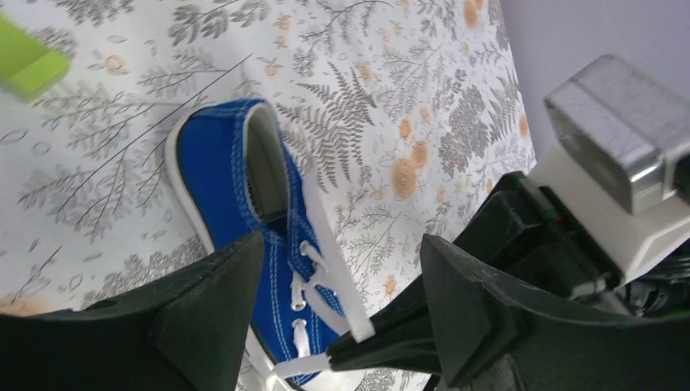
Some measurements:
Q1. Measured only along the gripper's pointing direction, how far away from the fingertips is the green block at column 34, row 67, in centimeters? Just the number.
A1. 7.0

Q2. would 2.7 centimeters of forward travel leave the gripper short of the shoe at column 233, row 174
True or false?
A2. True.

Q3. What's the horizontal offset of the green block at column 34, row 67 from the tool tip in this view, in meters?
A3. left: 0.144

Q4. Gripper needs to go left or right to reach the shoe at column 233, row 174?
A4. left

